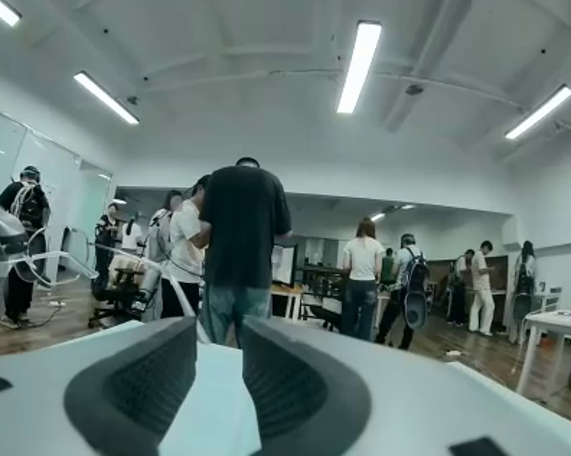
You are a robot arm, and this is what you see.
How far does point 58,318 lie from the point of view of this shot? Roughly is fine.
Somewhere near 1.52m.
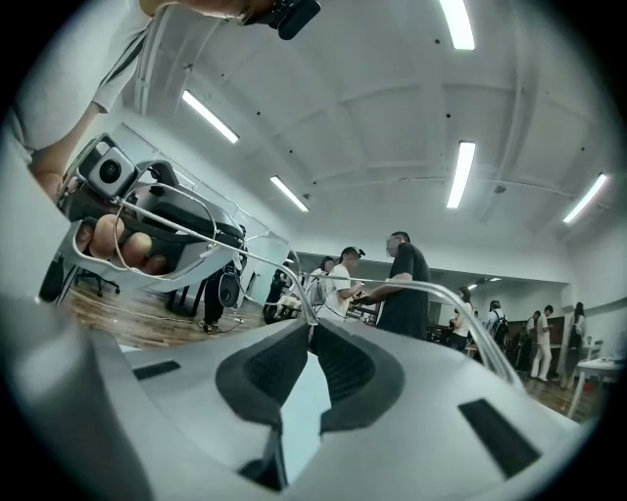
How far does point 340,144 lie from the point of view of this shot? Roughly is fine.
Somewhere near 2.57m.
